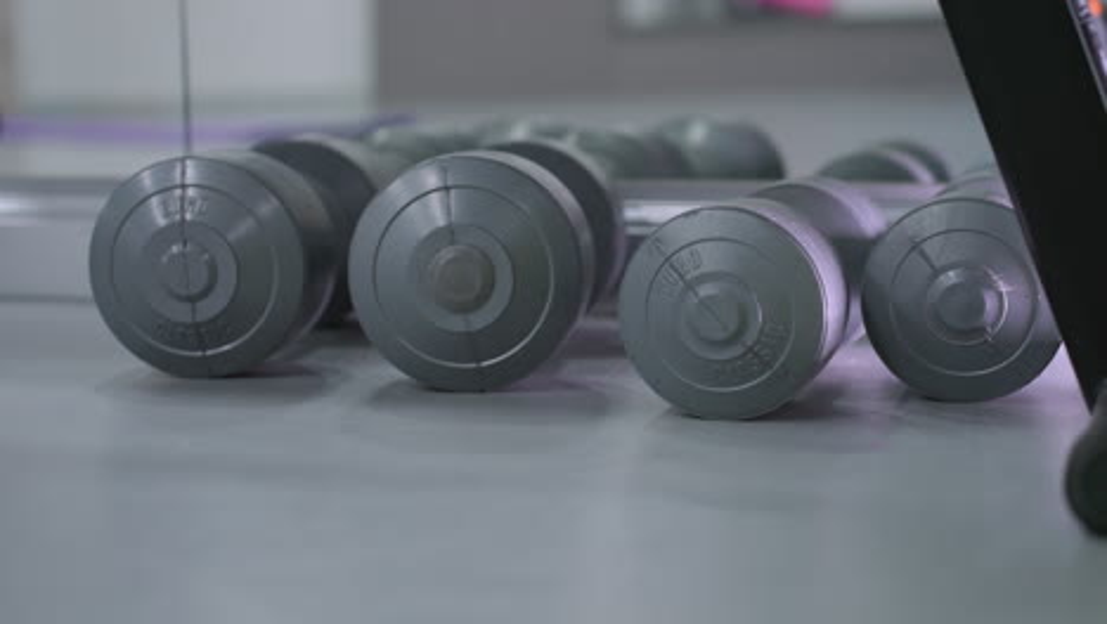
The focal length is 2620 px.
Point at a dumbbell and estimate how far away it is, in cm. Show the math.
Location: (230, 251)
Endpoints: (105, 320), (396, 161)
Size in pixels = sqrt((396 - 105)^2 + (320 - 161)^2) = 332 px
Physical size ≈ 27.9 cm
Distance from the camera = focal length * physical size / size in pixels = 2620 * 27.9 / 332 = 220.2 cm
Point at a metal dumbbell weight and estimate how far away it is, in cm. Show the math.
Location: (486, 263)
Endpoints: (370, 336), (606, 183)
Size in pixels = sqrt((606 - 370)^2 + (336 - 183)^2) = 281 px
Physical size ≈ 23.2 cm
Distance from the camera = focal length * physical size / size in pixels = 2620 * 23.2 / 281 = 216.3 cm
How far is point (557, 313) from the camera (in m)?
2.15
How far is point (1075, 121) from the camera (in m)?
1.90
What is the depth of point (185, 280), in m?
2.18
